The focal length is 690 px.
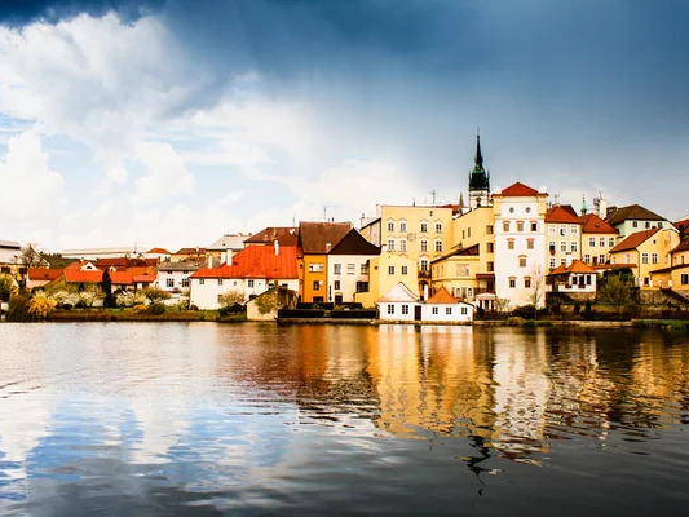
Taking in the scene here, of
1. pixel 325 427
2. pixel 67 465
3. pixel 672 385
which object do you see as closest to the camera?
pixel 67 465

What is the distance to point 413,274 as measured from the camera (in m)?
76.8

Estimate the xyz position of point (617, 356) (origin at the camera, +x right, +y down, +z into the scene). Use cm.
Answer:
(1330, 476, 3319)

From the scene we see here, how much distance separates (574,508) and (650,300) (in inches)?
2696

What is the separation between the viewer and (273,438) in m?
14.0

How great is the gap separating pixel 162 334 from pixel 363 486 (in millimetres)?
41094

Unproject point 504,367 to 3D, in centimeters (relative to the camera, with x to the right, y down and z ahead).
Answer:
(643, 438, 2740)

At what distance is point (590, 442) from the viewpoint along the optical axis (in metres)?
13.7

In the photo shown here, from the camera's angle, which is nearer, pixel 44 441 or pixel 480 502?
pixel 480 502

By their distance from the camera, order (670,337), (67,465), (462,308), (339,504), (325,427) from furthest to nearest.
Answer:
(462,308)
(670,337)
(325,427)
(67,465)
(339,504)

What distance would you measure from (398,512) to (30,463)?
6772 millimetres

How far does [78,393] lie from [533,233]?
63204 mm

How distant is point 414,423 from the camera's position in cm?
1555

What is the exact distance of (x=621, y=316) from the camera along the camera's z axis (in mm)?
66133

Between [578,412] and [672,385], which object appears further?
[672,385]

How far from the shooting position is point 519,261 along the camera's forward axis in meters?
75.9

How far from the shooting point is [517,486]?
1067 centimetres

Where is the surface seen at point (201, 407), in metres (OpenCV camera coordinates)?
(-3.66, 3.82, 17.64)

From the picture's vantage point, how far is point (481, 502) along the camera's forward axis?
999cm

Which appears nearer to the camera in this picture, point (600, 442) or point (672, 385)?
point (600, 442)

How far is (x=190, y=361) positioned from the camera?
2960 cm

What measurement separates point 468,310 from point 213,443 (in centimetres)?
5311

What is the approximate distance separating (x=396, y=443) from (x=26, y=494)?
6538 millimetres
